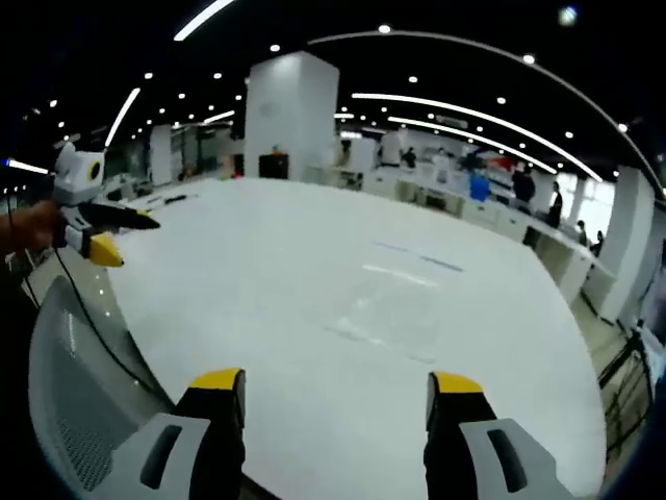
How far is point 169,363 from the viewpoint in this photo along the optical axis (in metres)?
0.217

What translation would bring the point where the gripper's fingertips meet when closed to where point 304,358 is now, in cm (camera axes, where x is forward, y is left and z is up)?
(14.2, 4.9, -6.6)

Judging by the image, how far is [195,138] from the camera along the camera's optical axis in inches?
161.38

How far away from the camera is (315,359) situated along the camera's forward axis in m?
0.270

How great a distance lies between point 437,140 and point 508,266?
5.577 meters

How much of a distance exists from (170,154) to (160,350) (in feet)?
20.231

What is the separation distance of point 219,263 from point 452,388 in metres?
0.485

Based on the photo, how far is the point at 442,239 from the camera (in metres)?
0.707

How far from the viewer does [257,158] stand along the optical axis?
265.5 centimetres

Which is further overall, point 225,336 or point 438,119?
point 438,119

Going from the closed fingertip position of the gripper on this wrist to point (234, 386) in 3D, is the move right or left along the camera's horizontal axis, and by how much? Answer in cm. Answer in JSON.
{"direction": "left", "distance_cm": 5.4}

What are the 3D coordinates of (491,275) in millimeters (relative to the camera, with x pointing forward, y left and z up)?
(513, -451, -26)

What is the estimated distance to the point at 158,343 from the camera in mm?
238

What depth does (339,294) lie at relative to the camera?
15.66 inches

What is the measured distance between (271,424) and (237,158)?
11.930 feet

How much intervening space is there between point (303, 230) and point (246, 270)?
0.834ft

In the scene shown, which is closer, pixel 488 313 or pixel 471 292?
pixel 488 313

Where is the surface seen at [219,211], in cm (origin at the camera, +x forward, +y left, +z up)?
(76.0, 44.6, 21.2)

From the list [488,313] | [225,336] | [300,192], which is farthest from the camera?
[300,192]

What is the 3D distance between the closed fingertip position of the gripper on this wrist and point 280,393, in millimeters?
150

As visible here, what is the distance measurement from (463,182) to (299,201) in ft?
6.947

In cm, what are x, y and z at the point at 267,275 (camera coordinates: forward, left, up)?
(42.5, 13.0, -1.8)

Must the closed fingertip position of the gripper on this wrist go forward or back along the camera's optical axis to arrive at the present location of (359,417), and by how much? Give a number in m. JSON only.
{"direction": "forward", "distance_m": 0.075}

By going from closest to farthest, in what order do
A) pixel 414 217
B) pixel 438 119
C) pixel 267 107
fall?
pixel 414 217
pixel 267 107
pixel 438 119

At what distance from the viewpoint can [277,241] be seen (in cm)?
56.6

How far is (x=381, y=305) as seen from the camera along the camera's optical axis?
0.377 m

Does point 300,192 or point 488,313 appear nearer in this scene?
point 488,313
